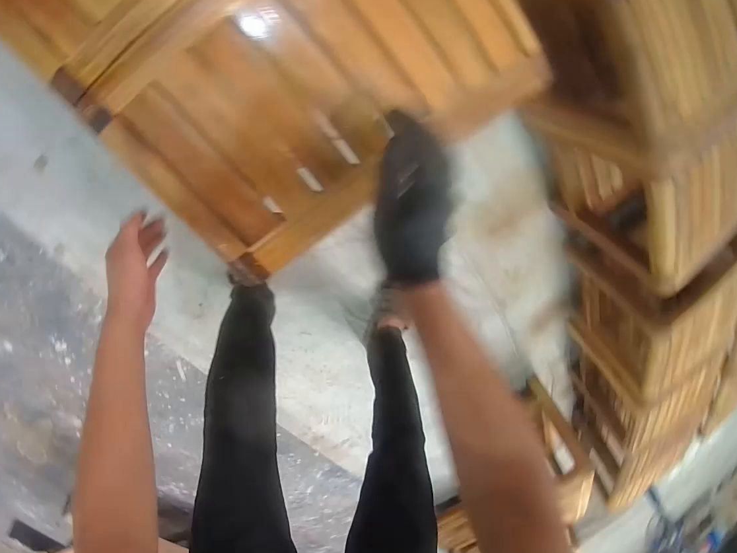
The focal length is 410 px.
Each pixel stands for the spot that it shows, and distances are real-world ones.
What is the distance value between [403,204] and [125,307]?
29.2cm

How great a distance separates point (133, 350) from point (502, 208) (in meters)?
0.937

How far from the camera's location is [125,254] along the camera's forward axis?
381mm

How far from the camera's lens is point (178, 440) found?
114.6 centimetres

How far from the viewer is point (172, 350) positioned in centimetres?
101.5

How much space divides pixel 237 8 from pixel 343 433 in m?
1.294

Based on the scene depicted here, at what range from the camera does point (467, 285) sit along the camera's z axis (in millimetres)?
1123

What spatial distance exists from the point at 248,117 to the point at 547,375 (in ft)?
4.611

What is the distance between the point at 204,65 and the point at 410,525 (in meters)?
0.656

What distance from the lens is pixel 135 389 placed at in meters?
0.342

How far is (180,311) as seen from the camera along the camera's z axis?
0.959m

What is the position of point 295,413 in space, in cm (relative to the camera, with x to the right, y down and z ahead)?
(-22.1, 43.5, 122.7)

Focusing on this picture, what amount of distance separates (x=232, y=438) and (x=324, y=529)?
57.26 inches

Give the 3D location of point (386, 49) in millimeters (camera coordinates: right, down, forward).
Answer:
(33, -243, 392)

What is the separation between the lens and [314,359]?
113.4cm

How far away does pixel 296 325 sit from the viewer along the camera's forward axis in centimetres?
106.4

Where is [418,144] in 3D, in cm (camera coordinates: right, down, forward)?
(4.9, -11.8, 35.3)

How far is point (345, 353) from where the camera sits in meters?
1.150
